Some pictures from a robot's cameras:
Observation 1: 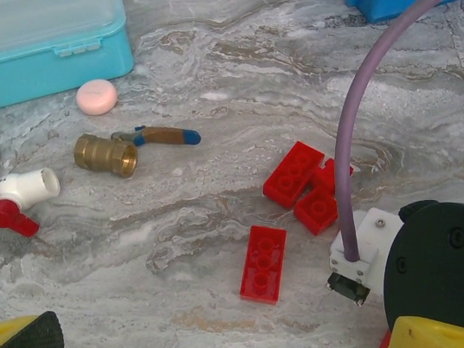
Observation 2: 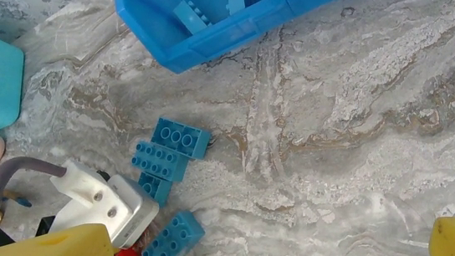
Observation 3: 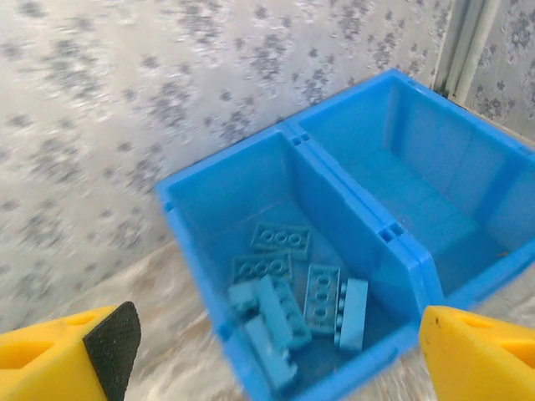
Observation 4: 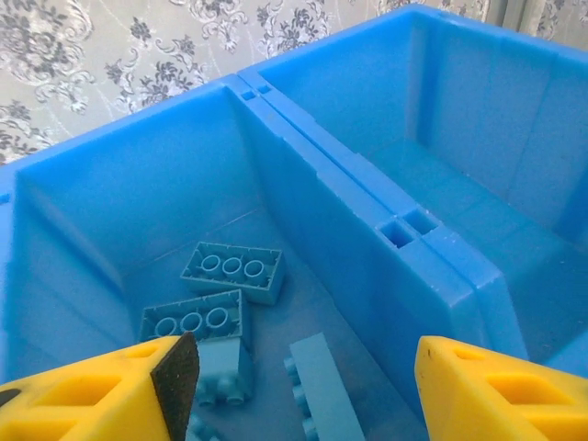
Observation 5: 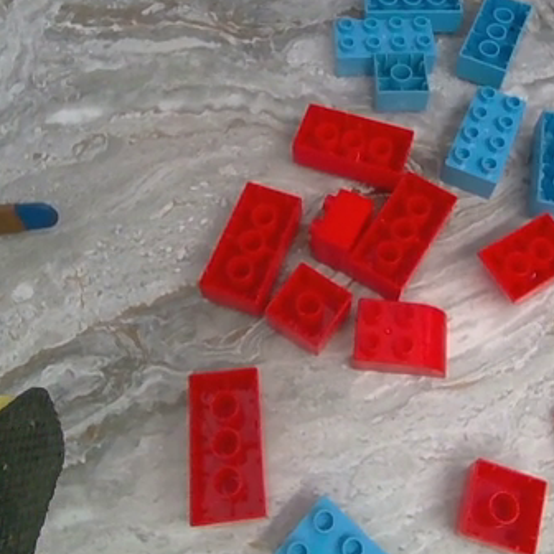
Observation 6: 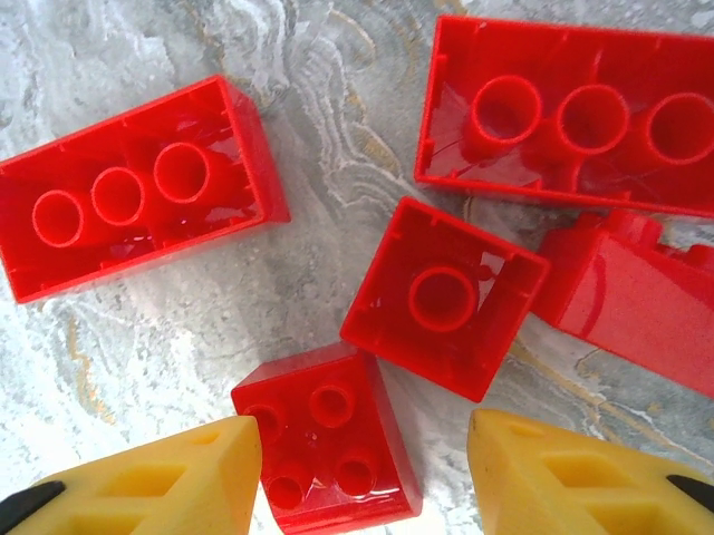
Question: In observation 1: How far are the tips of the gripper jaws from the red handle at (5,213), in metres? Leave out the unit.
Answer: 0.298

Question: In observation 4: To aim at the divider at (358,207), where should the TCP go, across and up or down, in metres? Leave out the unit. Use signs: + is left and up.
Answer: -0.021, +0.016

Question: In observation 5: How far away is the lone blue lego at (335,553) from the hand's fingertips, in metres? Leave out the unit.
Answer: 0.213

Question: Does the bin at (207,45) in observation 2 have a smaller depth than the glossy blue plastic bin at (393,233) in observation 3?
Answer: no

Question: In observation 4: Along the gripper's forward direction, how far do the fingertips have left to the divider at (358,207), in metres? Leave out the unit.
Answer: 0.059

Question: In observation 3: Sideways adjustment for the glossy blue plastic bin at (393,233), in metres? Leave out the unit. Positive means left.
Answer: -0.092

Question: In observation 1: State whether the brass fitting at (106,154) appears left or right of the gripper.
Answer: left

